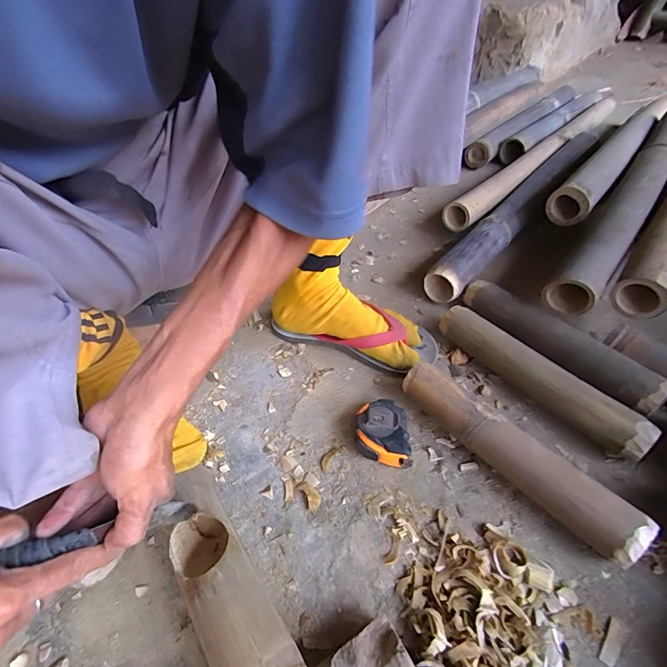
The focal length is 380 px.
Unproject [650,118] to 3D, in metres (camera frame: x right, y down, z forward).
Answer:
(0.662, -0.448, 0.829)

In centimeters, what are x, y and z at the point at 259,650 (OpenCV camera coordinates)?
(-5.0, 21.1, 25.2)

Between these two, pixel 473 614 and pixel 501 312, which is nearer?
pixel 473 614

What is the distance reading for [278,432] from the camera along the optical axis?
0.456 meters

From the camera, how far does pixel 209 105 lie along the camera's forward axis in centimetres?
35.7

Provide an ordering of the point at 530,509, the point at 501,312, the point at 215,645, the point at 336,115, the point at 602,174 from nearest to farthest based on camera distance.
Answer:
the point at 336,115
the point at 215,645
the point at 530,509
the point at 501,312
the point at 602,174

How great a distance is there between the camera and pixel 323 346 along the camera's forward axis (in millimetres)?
544

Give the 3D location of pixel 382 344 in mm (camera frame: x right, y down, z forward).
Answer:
(63, 15, 501)

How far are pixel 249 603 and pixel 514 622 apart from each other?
0.214 m

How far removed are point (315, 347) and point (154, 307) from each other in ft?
0.771

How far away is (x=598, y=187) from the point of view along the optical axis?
75.4 centimetres

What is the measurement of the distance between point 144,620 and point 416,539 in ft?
0.831

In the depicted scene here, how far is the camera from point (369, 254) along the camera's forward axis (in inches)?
27.49

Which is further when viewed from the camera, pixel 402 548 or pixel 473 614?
pixel 402 548

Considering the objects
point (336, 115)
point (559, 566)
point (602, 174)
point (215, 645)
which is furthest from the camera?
point (602, 174)

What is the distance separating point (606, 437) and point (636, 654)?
6.90 inches

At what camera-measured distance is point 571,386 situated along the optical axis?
0.421 meters

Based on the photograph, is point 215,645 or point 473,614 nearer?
point 215,645

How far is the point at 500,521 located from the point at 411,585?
0.106 m

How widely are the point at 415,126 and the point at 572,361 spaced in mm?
313

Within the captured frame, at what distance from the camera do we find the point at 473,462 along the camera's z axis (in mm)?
417

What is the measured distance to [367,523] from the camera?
378 millimetres

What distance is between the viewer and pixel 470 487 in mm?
399
